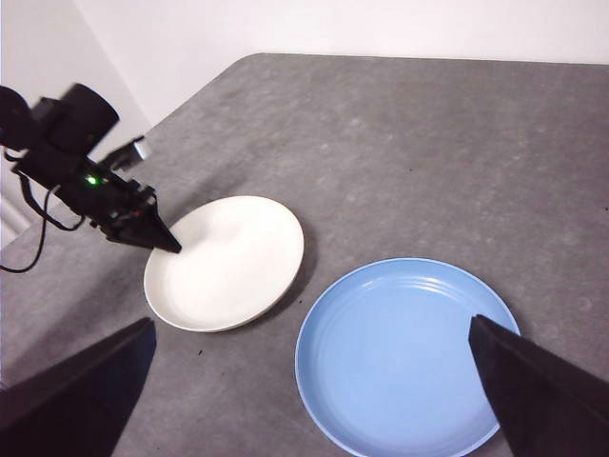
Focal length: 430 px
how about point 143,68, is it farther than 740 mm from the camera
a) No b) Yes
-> b
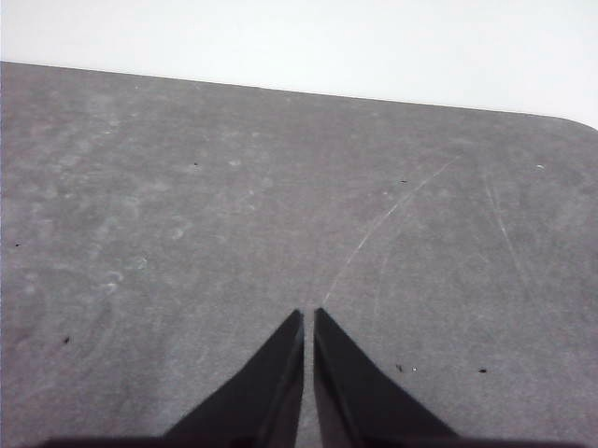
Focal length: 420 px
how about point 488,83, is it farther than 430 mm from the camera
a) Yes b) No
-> a
